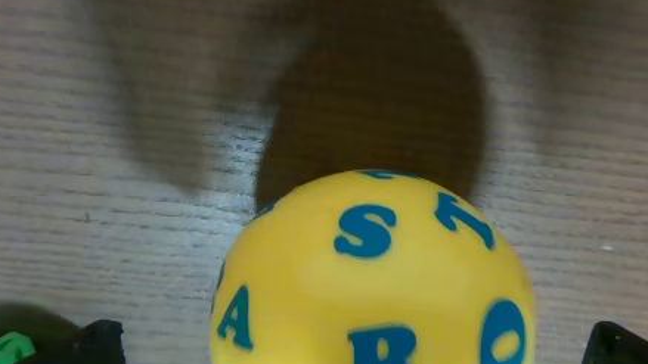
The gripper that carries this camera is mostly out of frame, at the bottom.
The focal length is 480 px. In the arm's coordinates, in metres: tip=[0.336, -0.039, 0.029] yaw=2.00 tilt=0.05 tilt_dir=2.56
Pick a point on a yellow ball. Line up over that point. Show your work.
Yellow ball: pixel (371, 323)
Spot straight below the gripper: (337, 238)
Offset right in the image ≈ 0.003 m
Offset up in the image ≈ 0.021 m, ignoring height (the point only appears below the landing spot because of the viewpoint)
Image right, in the arm's axes = (cos(yaw), sin(yaw)) = (cos(2.00), sin(2.00)) = (-0.416, 0.909)
Image up, in the arm's axes = (-sin(yaw), cos(yaw)) = (-0.909, -0.416)
Move = offset right × image right + offset up × image up = 0.003 × (-0.416, 0.909) + 0.021 × (-0.909, -0.416) = (-0.020, -0.006) m
Goal = tip + move = (0.336, -0.039) + (-0.020, -0.006) = (0.316, -0.045) m
Length of the move = √((-0.020)² + (-0.006)²) = 0.021 m
Lined up before the move (within 0.02 m)? 0.021 ≥ 0.02, so no
